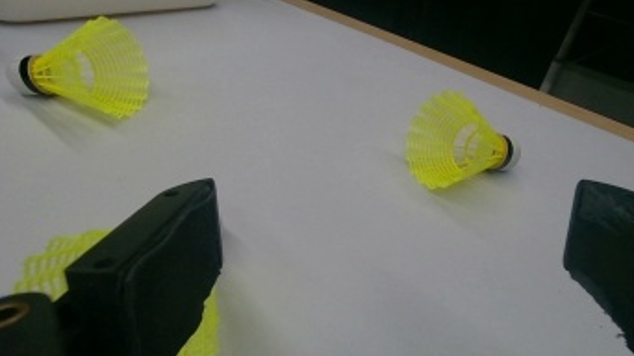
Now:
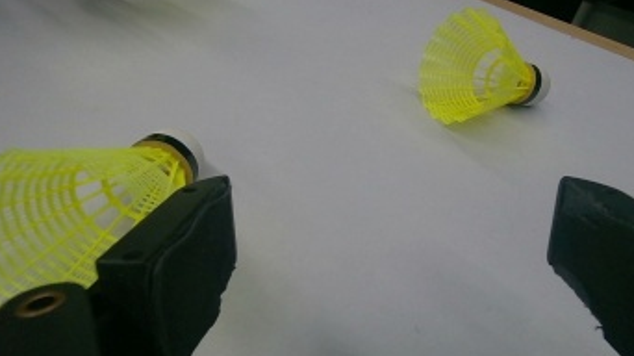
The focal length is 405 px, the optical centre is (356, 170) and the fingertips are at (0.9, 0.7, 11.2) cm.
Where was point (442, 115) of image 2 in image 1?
[427, 181]
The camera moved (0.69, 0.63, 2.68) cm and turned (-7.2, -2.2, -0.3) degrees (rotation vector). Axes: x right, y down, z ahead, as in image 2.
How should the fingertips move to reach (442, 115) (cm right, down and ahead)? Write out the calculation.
Same point in image 1: (427, 181)
Lens distortion: small
With the camera's turn undone = (427, 181) rotated by (7.2, 2.2, 0.3) degrees = (444, 130)
Disparity in y = 130 - 115 = 15 px
Pixels from centre = 130 - 170 = -40 px
Depth = (focal length · move down - pixels from centre · move ahead) / disparity = (405 · 0.63 - (-40) · 2.68) / 15 = (255.15 - (-107.2)) / 15 = 362.35 / 15 = 24.2 cm
Right of the camera = (x - centre x) · depth / focal length = (442 - 356) · 24.2 / 405 = 5.1 cm
Down from the camera = (y - centre y) · depth / focal length = (115 - 170) · 24.2 / 405 = -3.3 cm
Offset = (right, down, depth) - fingertips = (5.1, -3.3, 24.2) - (0.9, 0.7, 11.2) = (4.2, -4.0, 13.0) cm
Between the fingers? no
